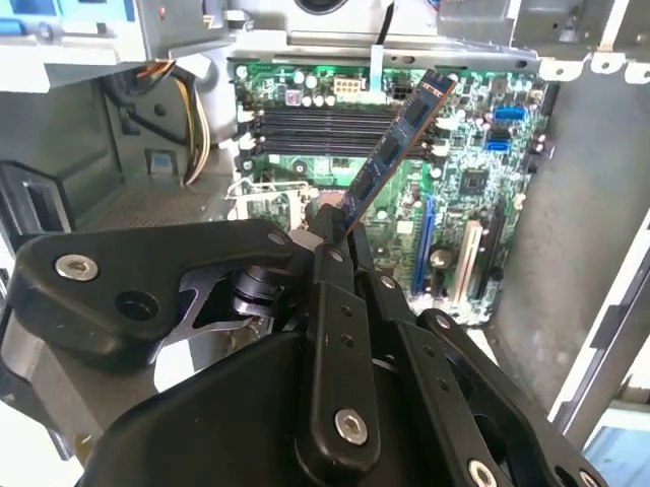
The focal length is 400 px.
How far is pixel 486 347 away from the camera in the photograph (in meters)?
0.395

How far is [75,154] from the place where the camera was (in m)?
0.286

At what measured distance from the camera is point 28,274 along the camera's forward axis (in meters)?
0.064

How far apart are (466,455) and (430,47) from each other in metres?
0.305

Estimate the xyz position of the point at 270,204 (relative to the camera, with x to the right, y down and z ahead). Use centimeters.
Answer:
(-4.7, -3.4, 35.3)

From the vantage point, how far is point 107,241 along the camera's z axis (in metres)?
0.078

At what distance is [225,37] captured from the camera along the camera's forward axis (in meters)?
0.266

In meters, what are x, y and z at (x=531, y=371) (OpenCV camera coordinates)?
(0.173, 0.108, 0.332)

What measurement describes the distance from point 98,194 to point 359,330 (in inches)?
11.39

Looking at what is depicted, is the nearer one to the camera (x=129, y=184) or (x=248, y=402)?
(x=248, y=402)

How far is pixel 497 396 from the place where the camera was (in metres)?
0.093

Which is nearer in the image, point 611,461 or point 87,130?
point 87,130

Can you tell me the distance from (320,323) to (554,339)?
11.26 inches

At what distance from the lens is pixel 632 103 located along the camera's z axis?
0.233 metres

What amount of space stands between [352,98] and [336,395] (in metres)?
0.274

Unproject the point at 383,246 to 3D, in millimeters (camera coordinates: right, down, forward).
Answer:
(55, 3, 372)

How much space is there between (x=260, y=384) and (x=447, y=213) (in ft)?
1.023

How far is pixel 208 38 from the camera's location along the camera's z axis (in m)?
0.237

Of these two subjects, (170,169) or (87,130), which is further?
(170,169)

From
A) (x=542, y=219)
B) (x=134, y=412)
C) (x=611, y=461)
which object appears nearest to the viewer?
(x=134, y=412)

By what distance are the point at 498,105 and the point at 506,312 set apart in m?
0.194

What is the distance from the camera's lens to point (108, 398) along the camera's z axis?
6.3 centimetres

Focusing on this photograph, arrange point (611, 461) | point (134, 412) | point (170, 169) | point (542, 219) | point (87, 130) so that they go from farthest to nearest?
point (611, 461), point (170, 169), point (542, 219), point (87, 130), point (134, 412)
